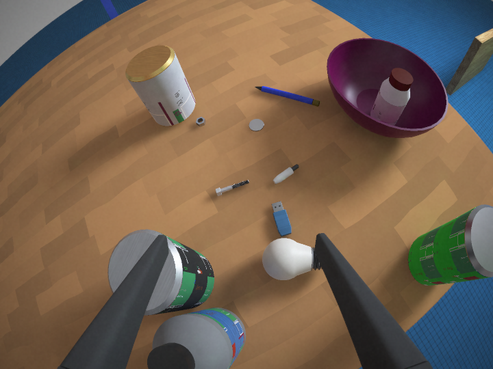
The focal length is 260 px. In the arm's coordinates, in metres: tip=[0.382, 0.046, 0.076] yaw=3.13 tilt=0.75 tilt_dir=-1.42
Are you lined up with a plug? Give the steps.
Plug: pixel (281, 219)
Spot straight below the gripper: (262, 268)
Error right in the image ≈ 0.025 m
Error up in the image ≈ 0.054 m
Image right, in the arm's axes = (cos(yaw), sin(yaw)) = (cos(3.13), sin(3.13)) = (-1.000, 0.012)
Image up, in the arm's axes = (-sin(yaw), cos(yaw)) = (-0.012, -1.000)
Move = error right * image right + error up * image up = 0.025 * (-1.000, 0.012) + 0.054 * (-0.012, -1.000) = (-0.026, -0.054) m
Goal = tip + move = (0.382, 0.046) + (-0.026, -0.054) = (0.356, -0.008) m
Distance to move = sqrt((-0.026)^2 + (-0.054)^2) = 0.060 m
Lined up (within 0.02 m)? 0.060 >= 0.02, so no
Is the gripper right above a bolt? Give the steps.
Bolt: pixel (230, 187)
Spot straight below the gripper: (262, 268)
Error right in the image ≈ -0.036 m
Error up in the image ≈ 0.100 m
Image right, in the arm's axes = (cos(yaw), sin(yaw)) = (cos(3.13), sin(3.13)) = (-1.000, 0.012)
Image up, in the arm's axes = (-sin(yaw), cos(yaw)) = (-0.012, -1.000)
Move = error right * image right + error up * image up = -0.036 * (-1.000, 0.012) + 0.100 * (-0.012, -1.000) = (0.035, -0.100) m
Goal = tip + move = (0.382, 0.046) + (0.035, -0.100) = (0.417, -0.054) m
Distance to move = sqrt(0.035^2 + (-0.100)^2) = 0.106 m
Lined up (within 0.02 m)? 0.106 >= 0.02, so no
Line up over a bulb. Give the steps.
Bulb: pixel (289, 259)
Spot straight below the gripper: (262, 268)
Error right in the image ≈ 0.030 m
Error up in the image ≈ 0.003 m
Image right, in the arm's axes = (cos(yaw), sin(yaw)) = (cos(3.13), sin(3.13)) = (-1.000, 0.012)
Image up, in the arm's axes = (-sin(yaw), cos(yaw)) = (-0.012, -1.000)
Move = error right * image right + error up * image up = 0.030 * (-1.000, 0.012) + 0.003 * (-0.012, -1.000) = (-0.030, -0.003) m
Goal = tip + move = (0.382, 0.046) + (-0.030, -0.003) = (0.352, 0.043) m
Distance to move = sqrt((-0.030)^2 + (-0.003)^2) = 0.030 m
Lined up already (within 0.02 m)? 0.030 >= 0.02, so no
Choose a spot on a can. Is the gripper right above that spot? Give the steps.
Can: pixel (175, 279)
Spot straight below the gripper: (262, 268)
Error right in the image ≈ -0.060 m
Error up in the image ≈ -0.018 m
Image right, in the arm's axes = (cos(yaw), sin(yaw)) = (cos(3.13), sin(3.13)) = (-1.000, 0.012)
Image up, in the arm's axes = (-sin(yaw), cos(yaw)) = (-0.012, -1.000)
Move = error right * image right + error up * image up = -0.060 * (-1.000, 0.012) + (-0.018) * (-0.012, -1.000) = (0.060, 0.017) m
Goal = tip + move = (0.382, 0.046) + (0.060, 0.017) = (0.442, 0.063) m
Distance to move = sqrt(0.060^2 + 0.017^2) = 0.062 m
Lined up (within 0.02 m)? 0.062 >= 0.02, so no
